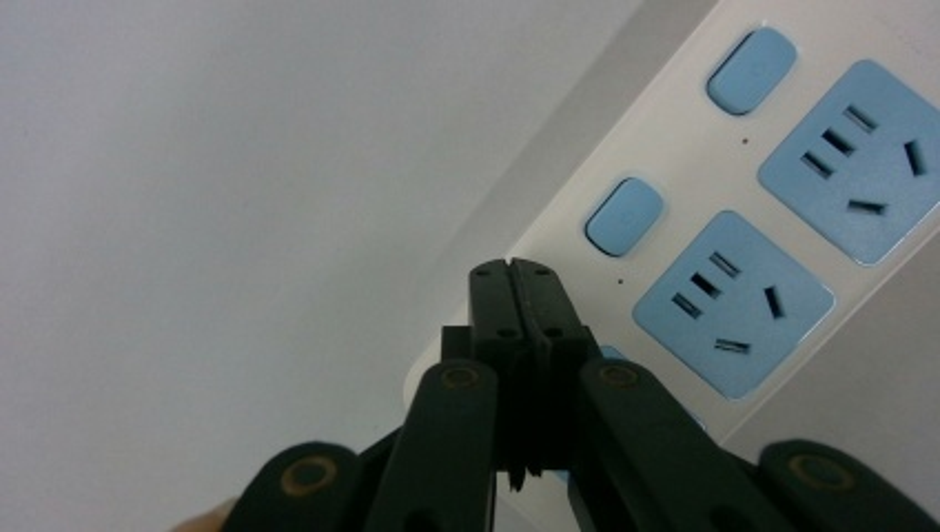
### Please work out how wide the blue switch at x=626, y=213 is. Reply in plain English.
The physical width of the blue switch at x=626, y=213 comes out to 1.2 centimetres.

### Give me the longest visible dimension of the blue switch at x=626, y=213. Reply in plain English.
The true length of the blue switch at x=626, y=213, not its pixel size, is 1.8 centimetres.

### Give the depth of the blue switch at x=626, y=213 relative to the camera. Reply in plain English.
Along the camera's viewing axis, the blue switch at x=626, y=213 is 11.3 centimetres out.

